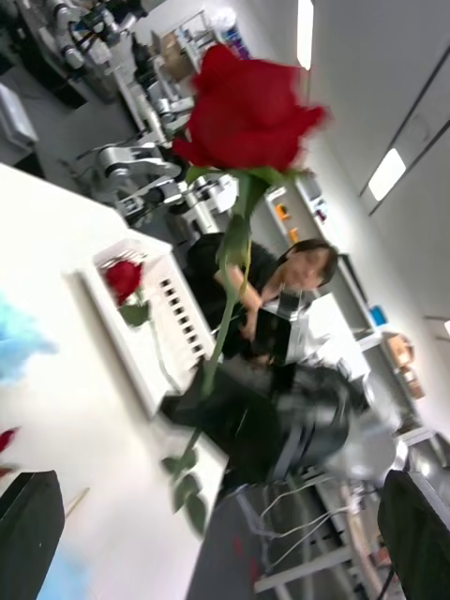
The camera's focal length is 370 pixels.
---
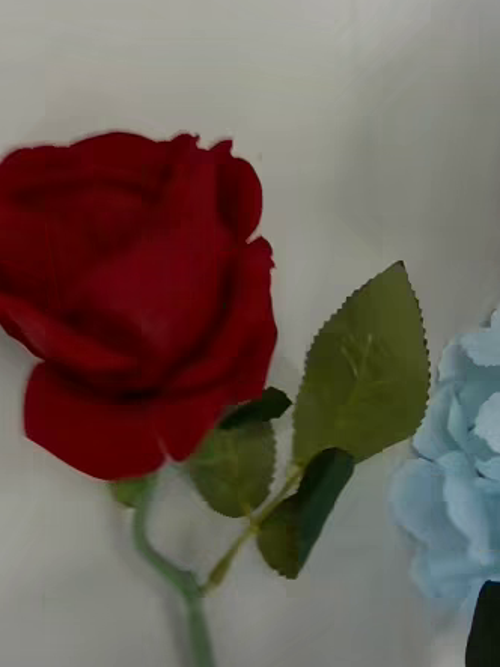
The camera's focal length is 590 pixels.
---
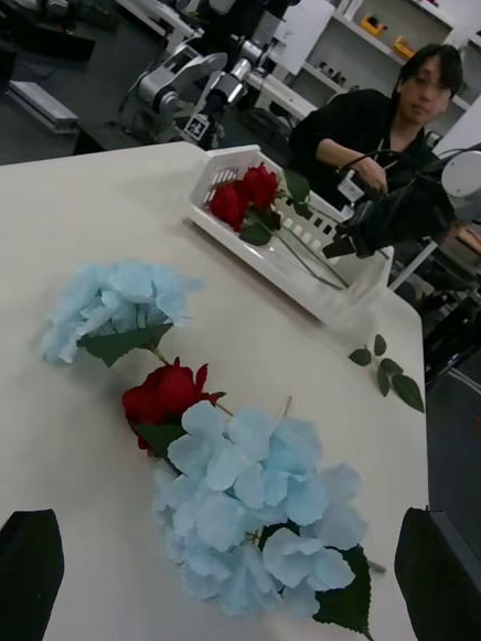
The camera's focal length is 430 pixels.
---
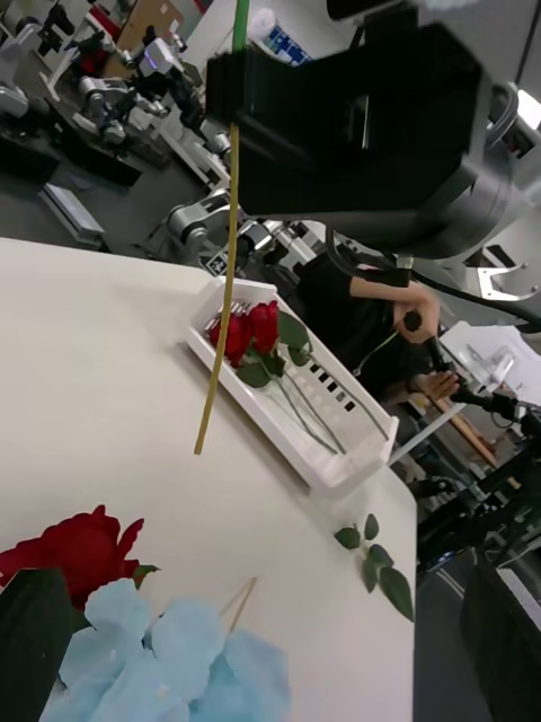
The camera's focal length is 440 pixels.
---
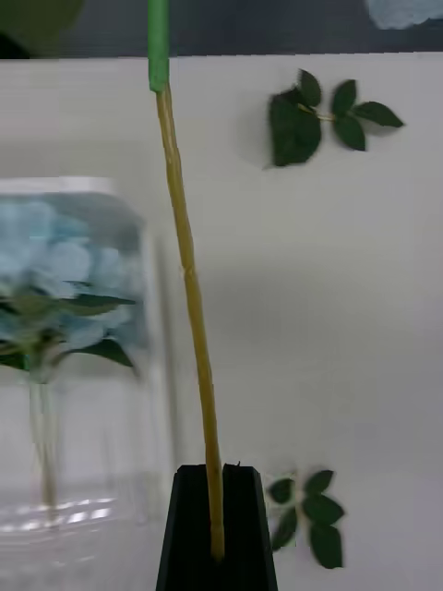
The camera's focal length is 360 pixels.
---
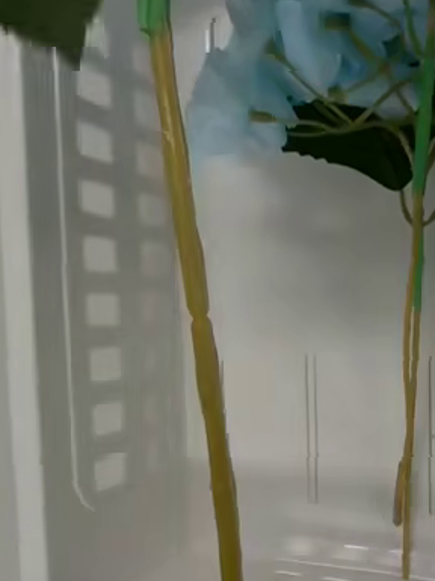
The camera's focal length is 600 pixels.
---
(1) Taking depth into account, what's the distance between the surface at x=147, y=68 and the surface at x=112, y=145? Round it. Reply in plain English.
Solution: Straight-line distance, the surface at x=147, y=68 to the surface at x=112, y=145: 5 cm.
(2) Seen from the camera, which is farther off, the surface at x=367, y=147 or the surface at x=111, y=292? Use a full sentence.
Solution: When the surface at x=367, y=147 and the surface at x=111, y=292 are compared by camera distance, the farther is the surface at x=111, y=292.
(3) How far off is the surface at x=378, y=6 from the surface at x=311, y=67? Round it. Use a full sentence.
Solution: The estimated distance from the surface at x=378, y=6 to the surface at x=311, y=67 is 3 cm.
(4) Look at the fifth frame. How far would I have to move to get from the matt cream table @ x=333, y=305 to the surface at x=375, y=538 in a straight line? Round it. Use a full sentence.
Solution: The surface at x=375, y=538 lies at a distance from the matt cream table @ x=333, y=305 of about 30 cm.
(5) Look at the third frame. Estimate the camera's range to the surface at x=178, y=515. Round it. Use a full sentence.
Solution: The distance between the lens and the surface at x=178, y=515 is 31 cm.
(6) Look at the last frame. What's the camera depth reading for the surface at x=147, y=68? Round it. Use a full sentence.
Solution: The estimated depth of the surface at x=147, y=68 from the camera is 31 cm.
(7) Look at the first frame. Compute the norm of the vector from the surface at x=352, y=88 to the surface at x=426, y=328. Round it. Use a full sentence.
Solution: The surface at x=352, y=88 and the surface at x=426, y=328 are 350 cm apart.
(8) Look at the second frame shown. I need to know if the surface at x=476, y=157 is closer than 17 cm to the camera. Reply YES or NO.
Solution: NO
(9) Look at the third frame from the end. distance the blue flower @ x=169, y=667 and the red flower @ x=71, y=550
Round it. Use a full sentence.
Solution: The actual distance between the blue flower @ x=169, y=667 and the red flower @ x=71, y=550 is close to 10 cm.
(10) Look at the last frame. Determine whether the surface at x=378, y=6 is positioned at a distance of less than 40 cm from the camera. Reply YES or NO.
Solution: YES
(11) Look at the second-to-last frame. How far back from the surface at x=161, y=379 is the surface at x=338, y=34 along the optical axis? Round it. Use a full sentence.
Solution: How much farther the surface at x=338, y=34 is than the surface at x=161, y=379 from the camera: 85 cm.
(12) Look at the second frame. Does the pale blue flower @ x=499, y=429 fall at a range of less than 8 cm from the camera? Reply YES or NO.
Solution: NO
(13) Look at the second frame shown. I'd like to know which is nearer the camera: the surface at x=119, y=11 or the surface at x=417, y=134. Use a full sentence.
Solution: Between the surface at x=417, y=134 and the surface at x=119, y=11, the nearer to the camera turns out to be the surface at x=119, y=11.
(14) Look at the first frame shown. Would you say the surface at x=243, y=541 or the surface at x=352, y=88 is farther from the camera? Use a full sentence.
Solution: For the surface at x=243, y=541 versus the surface at x=352, y=88, the deeper object is the surface at x=352, y=88.
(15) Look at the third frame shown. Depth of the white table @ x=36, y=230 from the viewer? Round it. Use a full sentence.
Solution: The camera's distance to the white table @ x=36, y=230 comes out to 52 cm.
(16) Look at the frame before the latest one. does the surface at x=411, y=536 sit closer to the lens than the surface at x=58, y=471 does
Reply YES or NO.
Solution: NO
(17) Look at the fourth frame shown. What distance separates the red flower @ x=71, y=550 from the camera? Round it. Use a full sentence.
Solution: The red flower @ x=71, y=550 is at a depth of 26 cm.
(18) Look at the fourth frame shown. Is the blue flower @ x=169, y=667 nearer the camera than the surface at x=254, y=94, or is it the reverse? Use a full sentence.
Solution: For the blue flower @ x=169, y=667 versus the surface at x=254, y=94, closer to the camera is the surface at x=254, y=94.
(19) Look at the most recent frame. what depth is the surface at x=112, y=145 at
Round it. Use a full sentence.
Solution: The depth of the surface at x=112, y=145 is 29 cm.
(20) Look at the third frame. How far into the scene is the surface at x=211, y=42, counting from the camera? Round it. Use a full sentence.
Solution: From the lens, the surface at x=211, y=42 is about 207 cm away.
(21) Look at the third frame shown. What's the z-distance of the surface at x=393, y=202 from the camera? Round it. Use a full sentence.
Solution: The camera is separated from the surface at x=393, y=202 by 68 cm.
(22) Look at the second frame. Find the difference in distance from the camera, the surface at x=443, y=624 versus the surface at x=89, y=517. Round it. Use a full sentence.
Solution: The extra depth of the surface at x=443, y=624 over the surface at x=89, y=517 is 6 cm.
